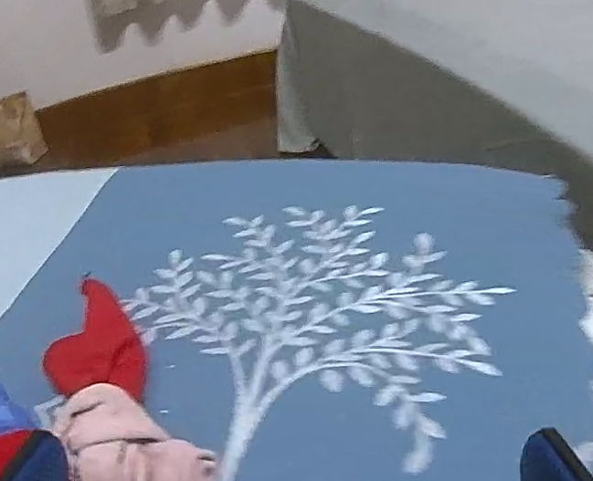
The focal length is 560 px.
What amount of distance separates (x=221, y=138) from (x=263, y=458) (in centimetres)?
176.6

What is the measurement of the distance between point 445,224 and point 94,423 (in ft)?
0.738

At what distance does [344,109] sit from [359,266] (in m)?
1.065

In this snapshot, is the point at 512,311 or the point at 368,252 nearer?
the point at 512,311

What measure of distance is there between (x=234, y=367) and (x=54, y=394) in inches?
3.59

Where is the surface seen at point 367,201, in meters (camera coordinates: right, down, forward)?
(0.045, -0.025, 0.352)

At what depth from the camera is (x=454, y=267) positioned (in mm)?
288

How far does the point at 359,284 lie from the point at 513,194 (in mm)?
131

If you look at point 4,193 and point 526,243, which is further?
point 4,193

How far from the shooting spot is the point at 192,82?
6.766 ft

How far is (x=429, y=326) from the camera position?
0.255 m

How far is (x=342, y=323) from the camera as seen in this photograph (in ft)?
0.864

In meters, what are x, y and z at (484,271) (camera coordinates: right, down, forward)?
(0.098, 0.015, 0.281)

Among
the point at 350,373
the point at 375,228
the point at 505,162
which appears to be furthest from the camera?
the point at 505,162

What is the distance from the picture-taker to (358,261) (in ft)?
0.992

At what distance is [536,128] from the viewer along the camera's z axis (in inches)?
23.75

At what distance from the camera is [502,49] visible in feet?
2.530

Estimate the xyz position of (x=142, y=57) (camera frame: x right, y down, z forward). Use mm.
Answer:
(-578, -700, 1995)

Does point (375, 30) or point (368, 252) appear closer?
point (368, 252)

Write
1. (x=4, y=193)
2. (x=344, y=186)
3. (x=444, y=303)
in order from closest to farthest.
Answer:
(x=444, y=303) < (x=344, y=186) < (x=4, y=193)

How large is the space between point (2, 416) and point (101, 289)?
0.274ft

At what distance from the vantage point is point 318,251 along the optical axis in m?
0.313

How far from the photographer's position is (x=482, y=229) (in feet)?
1.024
